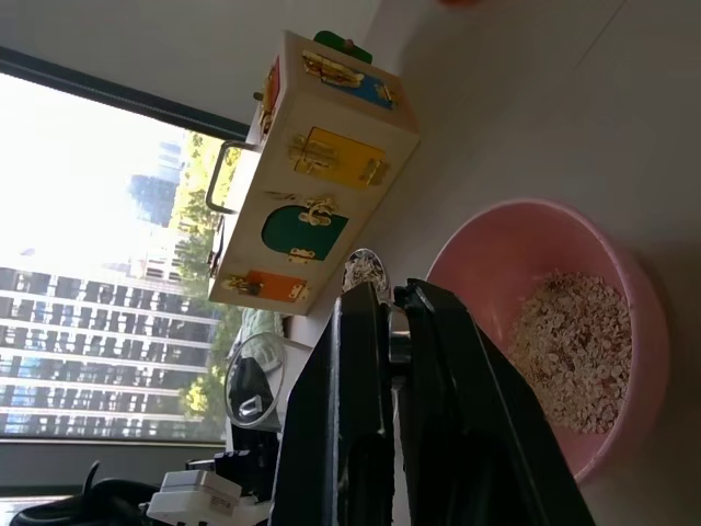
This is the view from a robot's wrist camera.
Q: what is the distance from camera to the point at <269, 217> minus the distance to the point at <586, 389>
[1] 23.2 cm
[2] 36.0 cm
A: [1] 23.2 cm
Q: Depth estimate for the point at <279, 70>, please.
[1] 78.1 cm
[2] 37.4 cm
A: [2] 37.4 cm
Q: Along the viewing direction, how far away is the point at <530, 296>?
[1] 13.3 cm
[2] 38.5 cm
[3] 22.7 cm
[4] 7.9 cm
A: [3] 22.7 cm
Q: distance from camera to the point at <404, 175>?
[1] 24.2 cm
[2] 39.6 cm
A: [2] 39.6 cm
Q: Out of the point at <676, 210> and the point at <223, 287>, which one is the farther away?
[1] the point at <223, 287>
[2] the point at <676, 210>
A: [1] the point at <223, 287>
Q: How far is the point at <530, 296> to the point at <586, 389>?
[1] 5.4 cm
[2] 10.8 cm
A: [1] 5.4 cm
